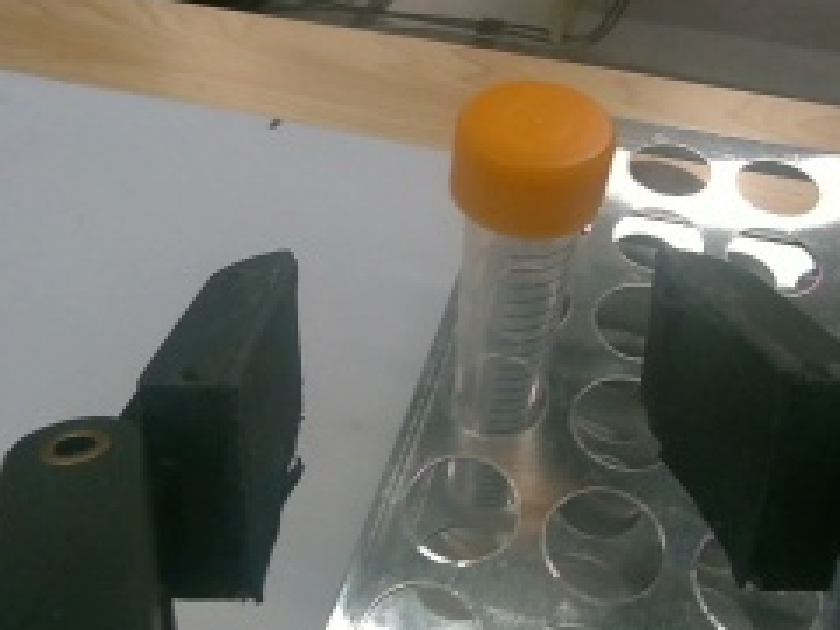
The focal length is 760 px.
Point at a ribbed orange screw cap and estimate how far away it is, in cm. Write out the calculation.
Location: (537, 134)
Edge pixels: (453, 159), (610, 159)
Span in the image = 610 - 453 = 157 px
Actual span ~ 2.0 cm
Depth = focal length * actual span / span in the image = 760 * 2.0 / 157 = 9.7 cm
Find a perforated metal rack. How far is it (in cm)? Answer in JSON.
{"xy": [547, 614], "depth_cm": 11.5}
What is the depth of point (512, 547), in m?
0.122
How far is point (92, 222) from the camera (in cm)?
27.6
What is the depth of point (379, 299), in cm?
24.9
